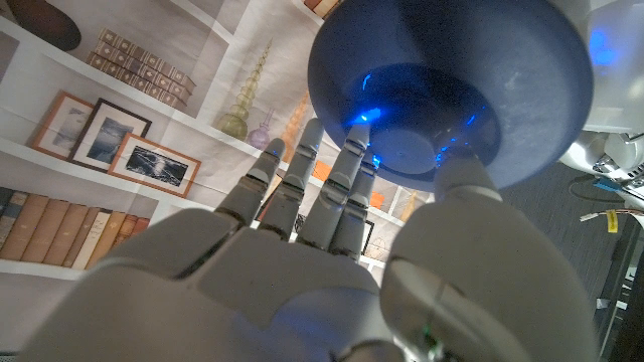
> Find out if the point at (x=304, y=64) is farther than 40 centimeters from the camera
Yes.
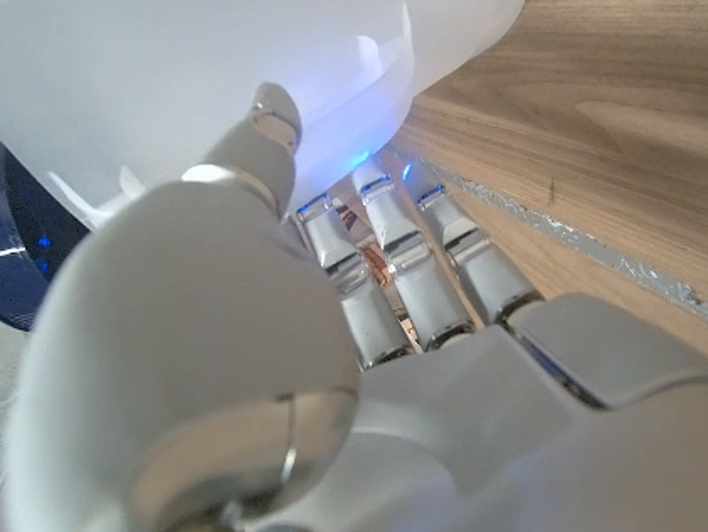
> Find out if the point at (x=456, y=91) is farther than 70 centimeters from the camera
No.
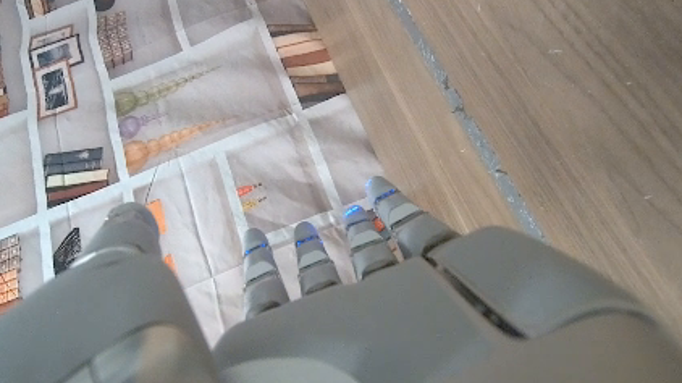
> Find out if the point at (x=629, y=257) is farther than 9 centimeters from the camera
Yes.
